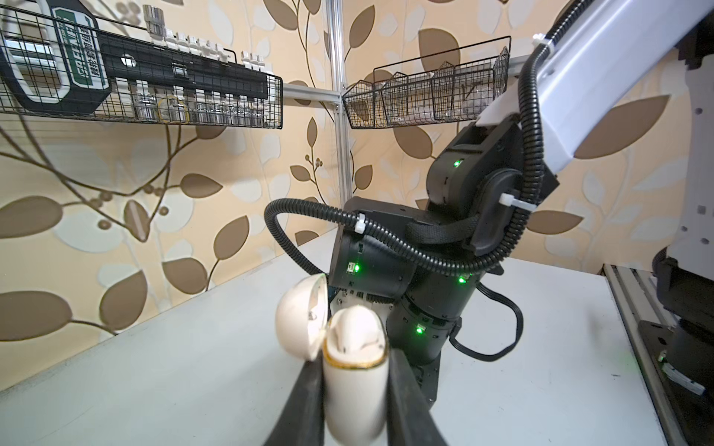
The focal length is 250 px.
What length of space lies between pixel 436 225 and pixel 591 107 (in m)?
0.13

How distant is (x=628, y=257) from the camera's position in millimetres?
536

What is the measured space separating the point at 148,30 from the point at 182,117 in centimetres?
10.2

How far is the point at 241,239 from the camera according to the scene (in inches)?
25.17

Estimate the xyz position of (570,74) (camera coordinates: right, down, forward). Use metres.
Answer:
(0.139, -0.090, 0.161)

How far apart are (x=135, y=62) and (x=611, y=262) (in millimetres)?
926

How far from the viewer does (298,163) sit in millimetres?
759

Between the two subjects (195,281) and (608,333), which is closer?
(608,333)

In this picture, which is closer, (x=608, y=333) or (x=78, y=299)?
(x=608, y=333)

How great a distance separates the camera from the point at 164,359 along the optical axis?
38.4cm

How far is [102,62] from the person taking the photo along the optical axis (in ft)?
0.98

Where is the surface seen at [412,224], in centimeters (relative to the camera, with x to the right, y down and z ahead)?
(4.1, 0.1, 18.5)

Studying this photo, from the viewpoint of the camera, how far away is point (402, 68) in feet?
2.33

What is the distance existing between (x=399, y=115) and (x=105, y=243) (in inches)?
27.46

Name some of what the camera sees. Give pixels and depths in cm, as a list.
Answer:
- hinged cream plastic case (353,389): 7.2 cm

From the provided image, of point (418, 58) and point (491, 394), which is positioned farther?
point (418, 58)

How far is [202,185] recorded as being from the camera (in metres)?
0.55

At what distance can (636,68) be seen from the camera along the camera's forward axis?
16.4cm
